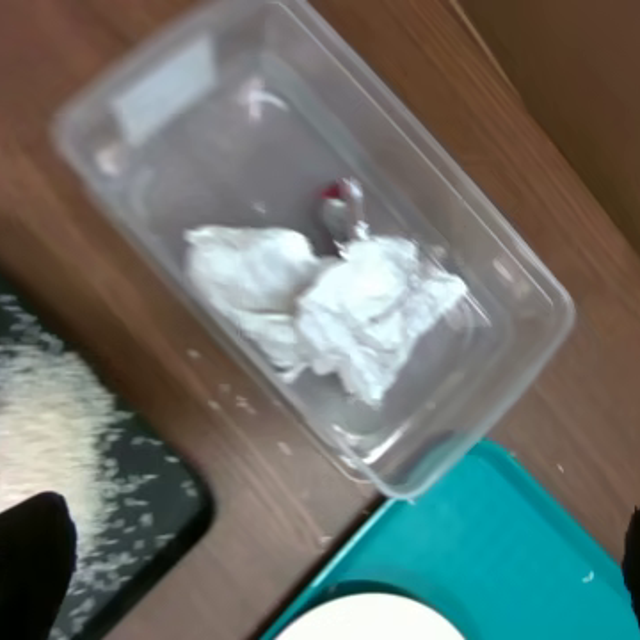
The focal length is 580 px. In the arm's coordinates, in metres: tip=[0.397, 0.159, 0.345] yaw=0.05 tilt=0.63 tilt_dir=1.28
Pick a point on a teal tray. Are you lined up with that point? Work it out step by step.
Teal tray: pixel (479, 550)
Spot straight below the gripper: (236, 426)
Offset right in the picture: about 0.194 m
Offset up in the picture: about -0.098 m
Picture right, in the arm's axes = (cos(yaw), sin(yaw)) = (cos(0.05), sin(0.05)) = (0.999, 0.050)
Picture up, in the arm's axes = (-sin(yaw), cos(yaw)) = (-0.050, 0.999)
Move = offset right * picture right + offset up * picture up = 0.194 * (0.999, 0.050) + (-0.098) * (-0.050, 0.999) = (0.199, -0.088) m
Target = tip + move = (0.397, 0.159) + (0.199, -0.088) = (0.596, 0.071) m
Distance to move = sqrt(0.199^2 + (-0.088)^2) = 0.218 m
Lined up (within 0.02 m)? 0.218 >= 0.02, so no
